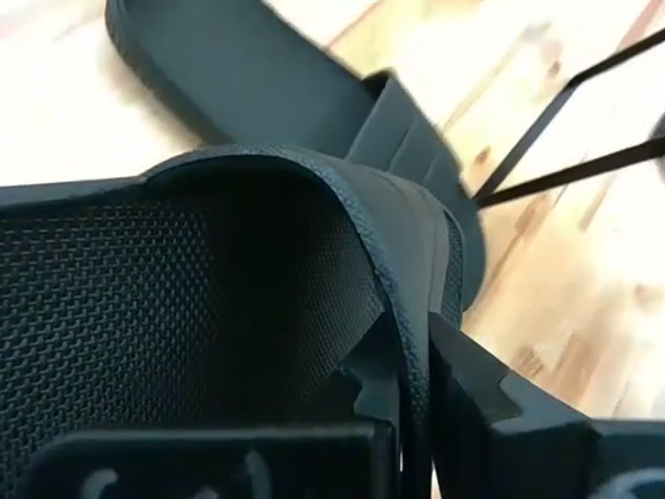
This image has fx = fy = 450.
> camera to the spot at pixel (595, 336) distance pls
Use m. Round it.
Close to 0.40 meters.
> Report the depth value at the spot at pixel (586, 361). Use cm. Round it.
That's 39 centimeters.
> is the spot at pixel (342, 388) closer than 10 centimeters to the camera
Yes.
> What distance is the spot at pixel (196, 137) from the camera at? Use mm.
Maybe 269 millimeters.
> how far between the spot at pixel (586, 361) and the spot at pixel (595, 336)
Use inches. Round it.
roughly 1 inch
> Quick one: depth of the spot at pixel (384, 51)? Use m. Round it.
It's roughly 0.33 meters from the lens.
